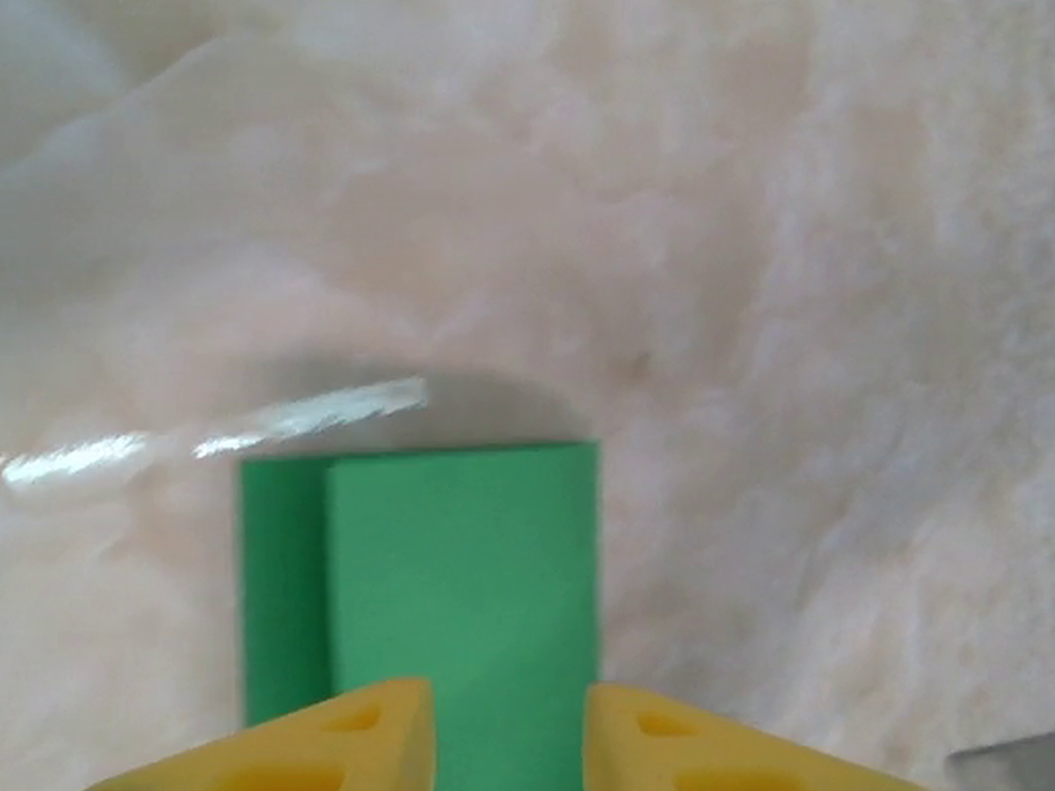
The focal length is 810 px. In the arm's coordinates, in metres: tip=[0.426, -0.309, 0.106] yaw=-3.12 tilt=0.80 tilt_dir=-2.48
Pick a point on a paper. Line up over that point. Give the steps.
Paper: at (456, 585)
Going straight down, the gripper lands at: (230, 590)
Error right in the image ≈ 0.033 m
Error up in the image ≈ 0.002 m
Image right, in the arm's axes = (cos(yaw), sin(yaw)) = (cos(-3.12), sin(-3.12)) = (-1.000, -0.022)
Image up, in the arm's axes = (-sin(yaw), cos(yaw)) = (0.022, -1.000)
Move = error right · image right + error up · image up = 0.033 · (-1.000, -0.022) + 0.002 · (0.022, -1.000) = (-0.033, -0.003) m
Goal = tip + move = (0.426, -0.309) + (-0.033, -0.003) = (0.393, -0.312) m
Length of the move = √((-0.033)² + (-0.003)²) = 0.033 m
Lined up before moving (within 0.02 m)? 0.033 ≥ 0.02, so no
